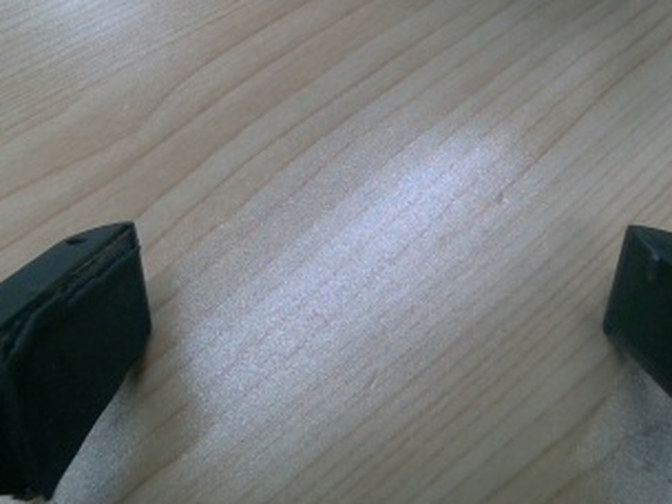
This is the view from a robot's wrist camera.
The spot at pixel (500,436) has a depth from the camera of 9 cm.
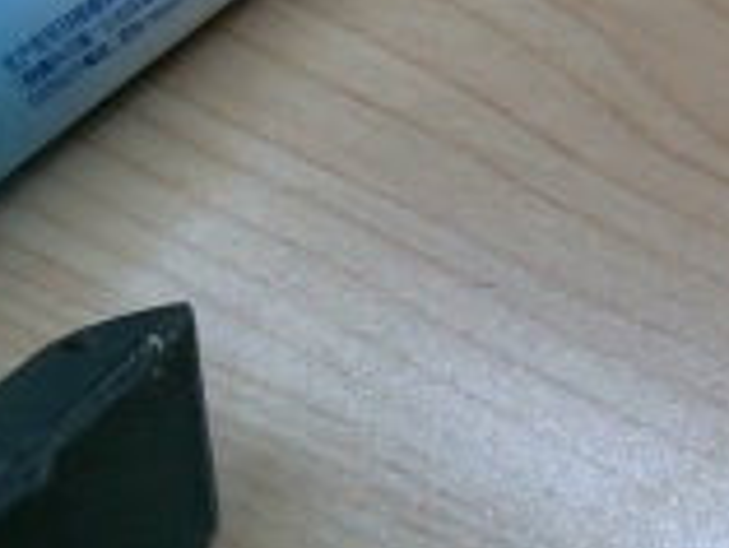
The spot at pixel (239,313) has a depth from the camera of 12 cm.
